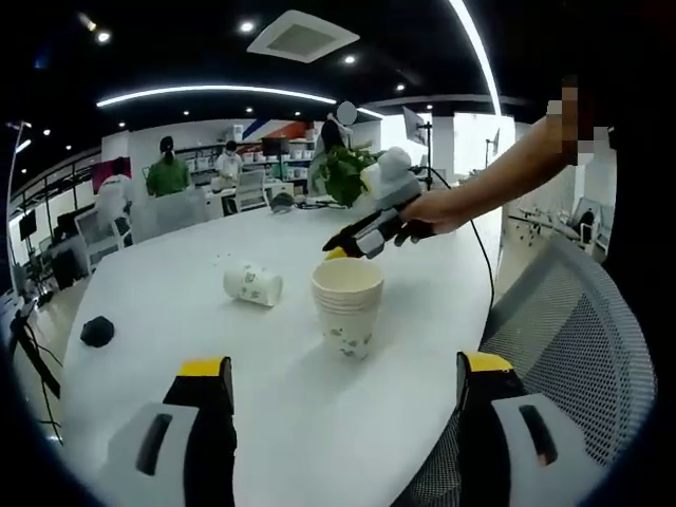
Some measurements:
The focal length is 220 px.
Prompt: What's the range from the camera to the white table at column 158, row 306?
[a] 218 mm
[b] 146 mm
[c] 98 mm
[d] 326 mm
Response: d

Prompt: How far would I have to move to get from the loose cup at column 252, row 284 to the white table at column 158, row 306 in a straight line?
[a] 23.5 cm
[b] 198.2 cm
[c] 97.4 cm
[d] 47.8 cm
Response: a

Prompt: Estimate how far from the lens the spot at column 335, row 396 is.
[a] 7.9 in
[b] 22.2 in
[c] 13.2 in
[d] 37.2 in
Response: a

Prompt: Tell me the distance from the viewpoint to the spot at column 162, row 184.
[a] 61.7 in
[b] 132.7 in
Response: a

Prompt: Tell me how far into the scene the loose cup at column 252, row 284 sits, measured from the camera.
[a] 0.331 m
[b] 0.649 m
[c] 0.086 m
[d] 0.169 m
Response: a

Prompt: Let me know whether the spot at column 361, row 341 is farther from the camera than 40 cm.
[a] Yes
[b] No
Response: b

